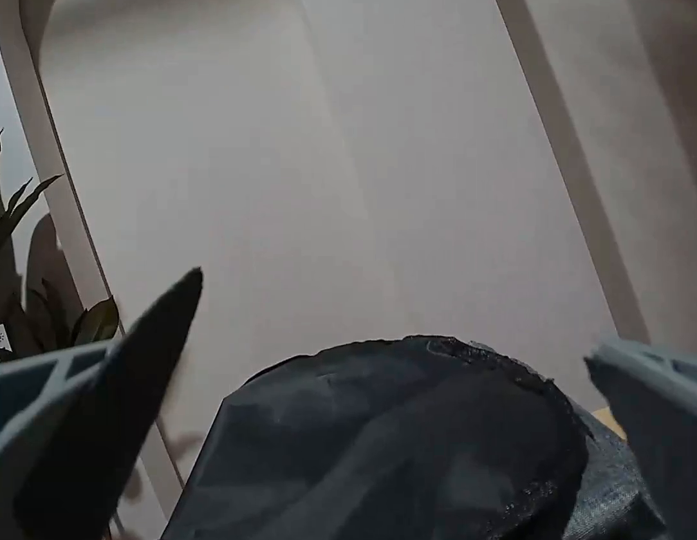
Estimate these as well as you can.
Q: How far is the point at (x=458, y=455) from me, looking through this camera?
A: 0.8 ft
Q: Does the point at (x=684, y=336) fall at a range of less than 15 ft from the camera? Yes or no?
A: yes
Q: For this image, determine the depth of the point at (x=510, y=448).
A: 0.8 ft
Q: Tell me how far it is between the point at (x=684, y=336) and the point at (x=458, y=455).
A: 6.2 ft
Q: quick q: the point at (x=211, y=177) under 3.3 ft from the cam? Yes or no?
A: no
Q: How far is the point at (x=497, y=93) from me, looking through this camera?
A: 5.2 ft
